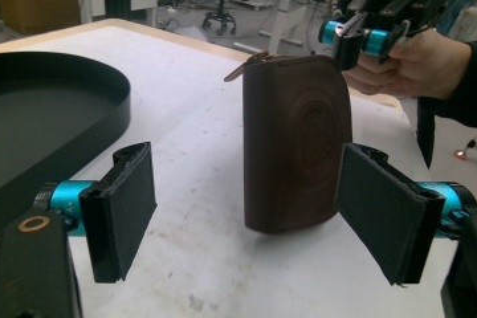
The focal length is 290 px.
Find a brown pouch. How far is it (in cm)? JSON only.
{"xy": [297, 102], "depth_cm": 17.2}
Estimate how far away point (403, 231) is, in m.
0.072
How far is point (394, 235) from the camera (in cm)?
7.6
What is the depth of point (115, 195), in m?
0.075
